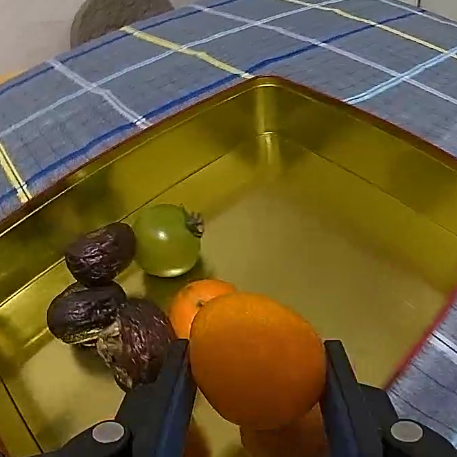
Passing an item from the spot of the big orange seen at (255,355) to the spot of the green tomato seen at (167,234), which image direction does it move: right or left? left
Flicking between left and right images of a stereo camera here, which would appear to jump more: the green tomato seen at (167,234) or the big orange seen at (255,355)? the big orange
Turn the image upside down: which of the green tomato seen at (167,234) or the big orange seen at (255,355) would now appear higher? the big orange
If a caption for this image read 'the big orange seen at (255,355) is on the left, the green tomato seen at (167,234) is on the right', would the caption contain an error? yes
